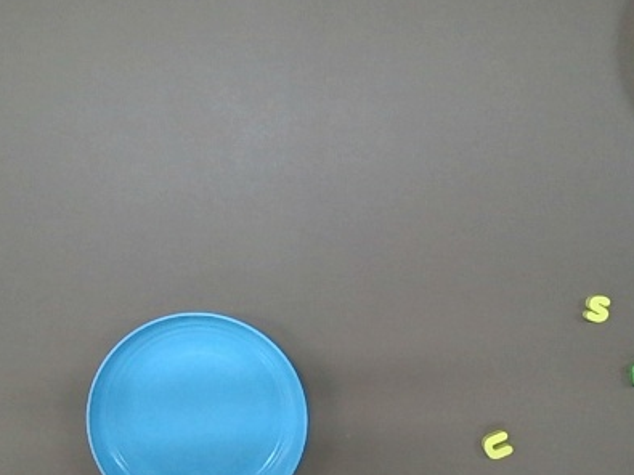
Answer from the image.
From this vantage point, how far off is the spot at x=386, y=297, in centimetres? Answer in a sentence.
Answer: Along the camera's viewing axis, the spot at x=386, y=297 is 57.5 centimetres out.
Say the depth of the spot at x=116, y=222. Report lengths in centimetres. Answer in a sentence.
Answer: In camera coordinates, the spot at x=116, y=222 has a depth of 54.8 centimetres.
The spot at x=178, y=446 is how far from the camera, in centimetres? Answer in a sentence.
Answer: The camera is separated from the spot at x=178, y=446 by 55.1 centimetres.
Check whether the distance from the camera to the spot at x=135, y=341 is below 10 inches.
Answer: Nope
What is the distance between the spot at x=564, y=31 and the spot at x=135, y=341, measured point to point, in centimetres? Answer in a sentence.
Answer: The spot at x=564, y=31 and the spot at x=135, y=341 sit about 46.6 centimetres from each other.
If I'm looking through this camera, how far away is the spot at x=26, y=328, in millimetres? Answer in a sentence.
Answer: The z-distance from the camera to the spot at x=26, y=328 is 540 millimetres.
